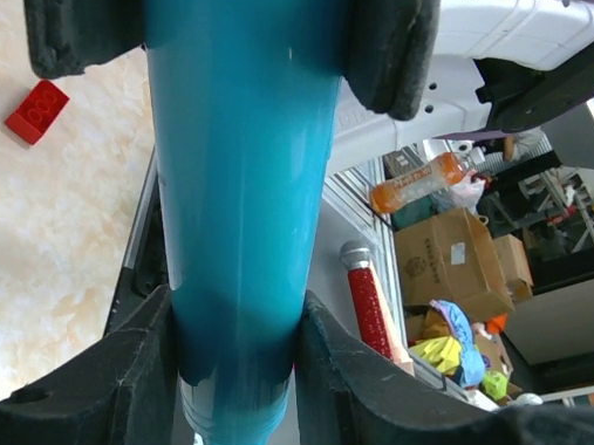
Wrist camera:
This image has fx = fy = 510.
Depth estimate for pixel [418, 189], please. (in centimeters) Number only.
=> 105.7
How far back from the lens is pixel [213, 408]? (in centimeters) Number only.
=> 13.0
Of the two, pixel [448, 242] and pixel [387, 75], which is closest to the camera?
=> pixel [387, 75]
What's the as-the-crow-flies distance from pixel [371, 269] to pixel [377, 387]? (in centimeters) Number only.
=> 75.6
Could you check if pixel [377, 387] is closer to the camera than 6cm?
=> No.
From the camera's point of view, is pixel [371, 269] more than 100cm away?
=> No.
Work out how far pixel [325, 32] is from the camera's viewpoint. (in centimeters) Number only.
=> 7.4
